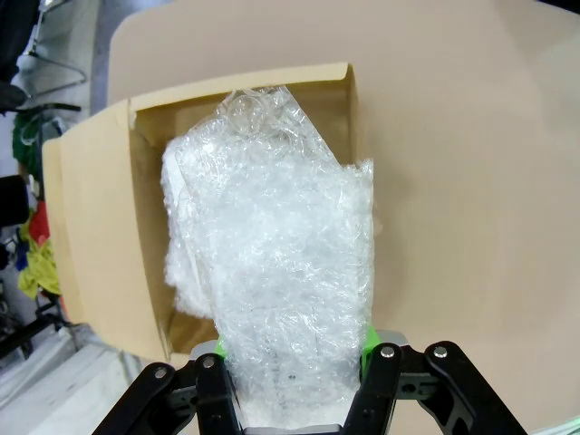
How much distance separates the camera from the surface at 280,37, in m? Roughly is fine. 0.30 m.
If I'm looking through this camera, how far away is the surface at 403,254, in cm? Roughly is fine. 32 cm.
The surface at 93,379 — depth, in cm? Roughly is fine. 120 cm.
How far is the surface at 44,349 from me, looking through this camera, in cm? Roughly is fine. 131 cm.
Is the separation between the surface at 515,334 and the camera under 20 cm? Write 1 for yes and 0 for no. 0
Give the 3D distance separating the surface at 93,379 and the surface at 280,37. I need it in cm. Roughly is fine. 156 cm.
